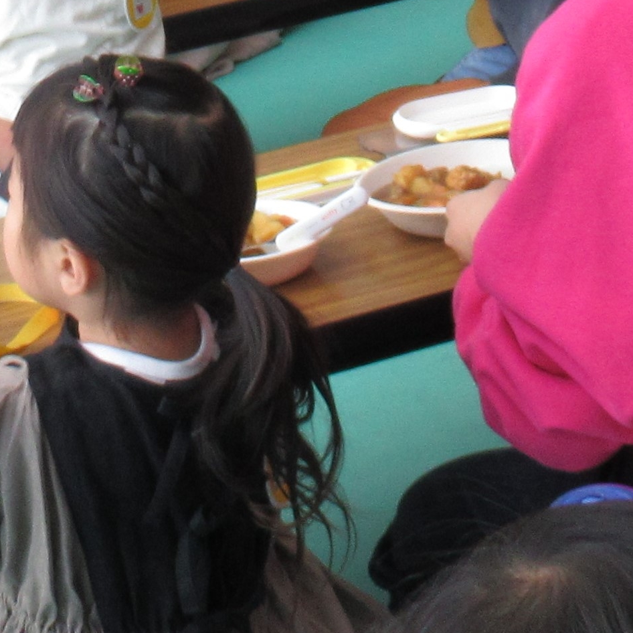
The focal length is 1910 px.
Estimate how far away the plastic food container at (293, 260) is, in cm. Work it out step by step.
Opposite edges: (271, 198), (271, 286)
Physical size ≈ 8.3 cm
Size in pixels = 286 - 198 = 88 px
Distance = focal length * physical size / size in pixels = 1910 * 8.3 / 88 = 180.1 cm
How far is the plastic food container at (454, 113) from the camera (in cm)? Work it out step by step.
Opposite edges: (394, 126), (515, 104)
Physical size ≈ 13.8 cm
Size in pixels = sqrt((515 - 394)^2 + (126 - 104)^2) = 123 px
Distance = focal length * physical size / size in pixels = 1910 * 13.8 / 123 = 214.3 cm
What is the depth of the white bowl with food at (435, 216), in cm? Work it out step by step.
Opposite edges: (368, 202), (513, 166)
Physical size ≈ 15.2 cm
Size in pixels = sqrt((513 - 368)^2 + (202 - 166)^2) = 149 px
Distance = focal length * physical size / size in pixels = 1910 * 15.2 / 149 = 194.8 cm
